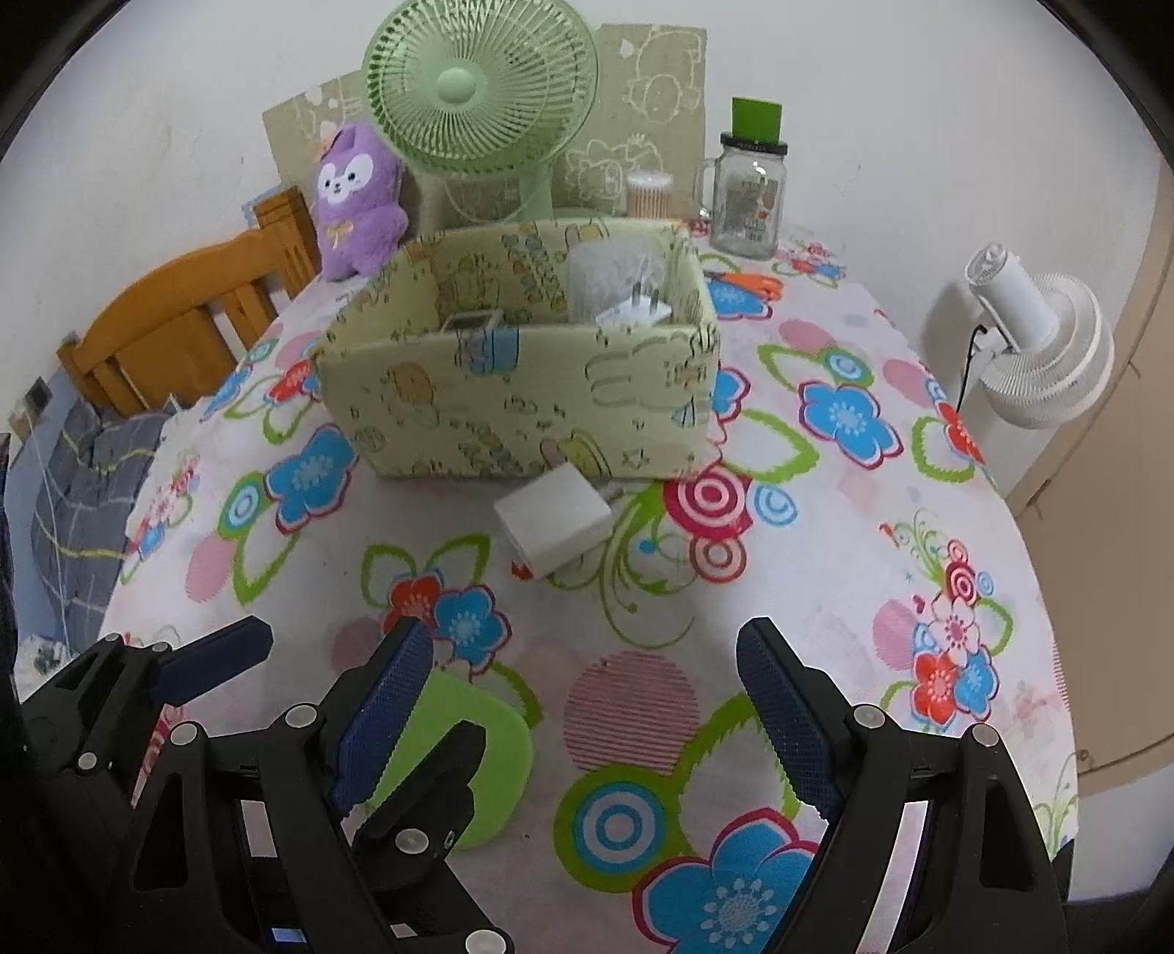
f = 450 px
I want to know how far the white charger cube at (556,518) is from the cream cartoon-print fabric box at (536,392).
around 5.9 cm

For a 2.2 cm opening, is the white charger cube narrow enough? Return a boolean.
false

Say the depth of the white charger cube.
around 21.1 cm

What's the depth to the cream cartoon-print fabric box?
around 19.5 cm

